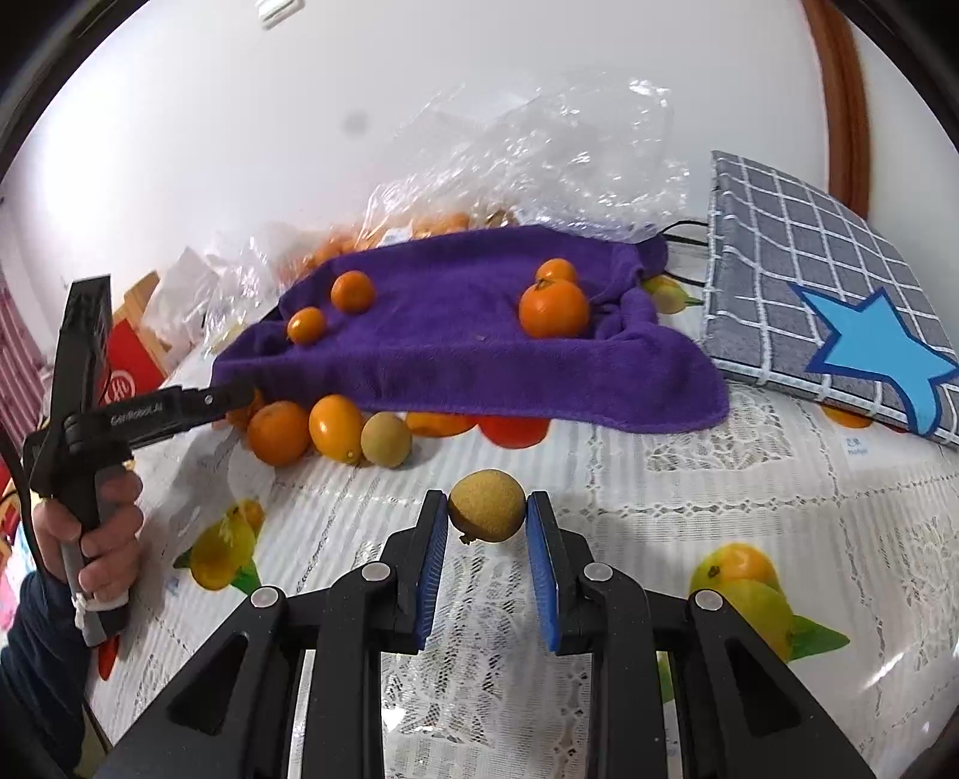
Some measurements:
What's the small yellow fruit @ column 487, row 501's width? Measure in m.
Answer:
Something like 0.024 metres.
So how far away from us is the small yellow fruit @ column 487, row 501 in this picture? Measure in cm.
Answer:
Roughly 10.8 centimetres.
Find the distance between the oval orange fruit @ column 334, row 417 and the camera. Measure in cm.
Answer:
Around 18.6 centimetres.
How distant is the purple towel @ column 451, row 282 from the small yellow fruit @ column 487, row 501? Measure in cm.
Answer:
Just about 26.7 centimetres.
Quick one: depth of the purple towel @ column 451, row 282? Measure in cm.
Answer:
It's 32.9 centimetres away.
